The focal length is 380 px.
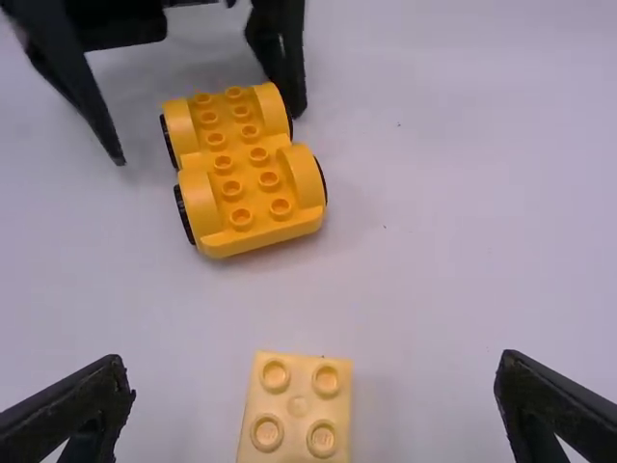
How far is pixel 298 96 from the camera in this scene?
0.21 metres

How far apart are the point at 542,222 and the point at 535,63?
14.9cm

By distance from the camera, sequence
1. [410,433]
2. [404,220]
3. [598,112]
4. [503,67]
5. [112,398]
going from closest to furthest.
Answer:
[112,398] < [410,433] < [404,220] < [598,112] < [503,67]

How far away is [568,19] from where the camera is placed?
30.3 centimetres

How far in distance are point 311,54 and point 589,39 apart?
0.21 metres

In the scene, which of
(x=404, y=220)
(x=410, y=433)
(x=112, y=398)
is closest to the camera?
(x=112, y=398)

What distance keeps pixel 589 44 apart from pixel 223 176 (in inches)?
11.70

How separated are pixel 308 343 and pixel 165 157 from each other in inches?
4.94

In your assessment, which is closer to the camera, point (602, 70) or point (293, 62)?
point (293, 62)

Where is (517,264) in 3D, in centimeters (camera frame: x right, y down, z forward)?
(9.2, 1.3, 16.7)

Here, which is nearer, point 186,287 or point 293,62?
point 186,287

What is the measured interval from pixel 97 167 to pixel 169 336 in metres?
0.10

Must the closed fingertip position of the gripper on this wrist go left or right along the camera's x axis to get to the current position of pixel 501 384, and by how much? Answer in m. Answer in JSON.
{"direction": "right", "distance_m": 0.046}

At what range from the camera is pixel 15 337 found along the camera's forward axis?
0.470 feet

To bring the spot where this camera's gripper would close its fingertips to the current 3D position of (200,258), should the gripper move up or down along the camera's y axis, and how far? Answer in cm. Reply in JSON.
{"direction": "up", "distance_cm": 2.5}

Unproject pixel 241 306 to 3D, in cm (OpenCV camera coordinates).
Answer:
(-2.8, 2.8, 15.3)

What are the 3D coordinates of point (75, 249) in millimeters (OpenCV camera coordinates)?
(-104, 6, 166)

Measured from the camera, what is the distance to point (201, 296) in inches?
6.10

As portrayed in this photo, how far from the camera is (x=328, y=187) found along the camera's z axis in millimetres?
191

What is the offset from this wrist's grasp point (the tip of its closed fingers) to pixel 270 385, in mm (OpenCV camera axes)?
(-12, 10, 18)

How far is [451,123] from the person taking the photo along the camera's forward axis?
22.2cm

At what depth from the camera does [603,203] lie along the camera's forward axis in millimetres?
190

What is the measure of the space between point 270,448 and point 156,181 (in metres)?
0.14

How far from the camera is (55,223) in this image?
0.572ft

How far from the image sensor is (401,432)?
12.8 cm

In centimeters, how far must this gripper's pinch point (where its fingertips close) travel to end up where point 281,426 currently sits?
2.4

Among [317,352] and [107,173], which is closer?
[317,352]
